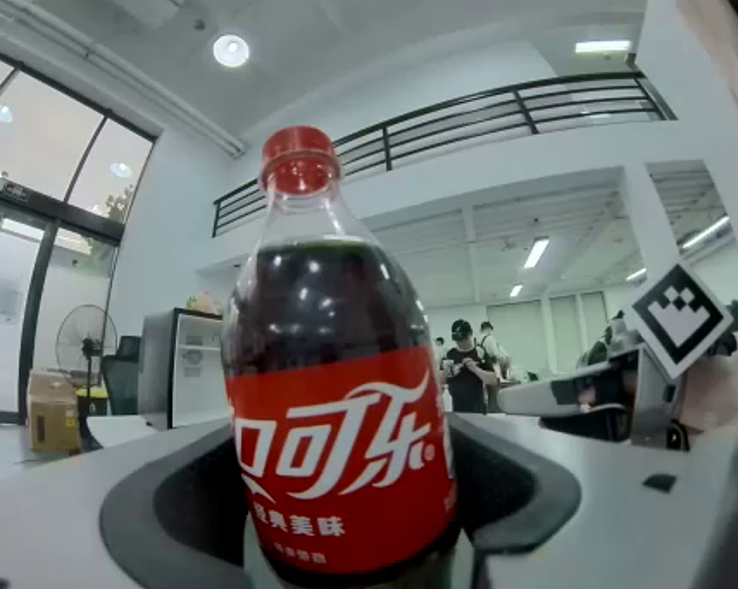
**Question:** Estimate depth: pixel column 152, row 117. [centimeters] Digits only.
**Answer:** 294.9

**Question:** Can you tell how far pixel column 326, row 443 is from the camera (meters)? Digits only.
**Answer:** 0.067

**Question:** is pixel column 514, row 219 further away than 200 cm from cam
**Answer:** yes

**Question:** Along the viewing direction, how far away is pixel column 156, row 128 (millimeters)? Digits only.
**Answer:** 3089

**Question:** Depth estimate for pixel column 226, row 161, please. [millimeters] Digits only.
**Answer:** 4359

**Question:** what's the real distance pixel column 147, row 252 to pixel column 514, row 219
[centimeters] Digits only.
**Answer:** 512.4

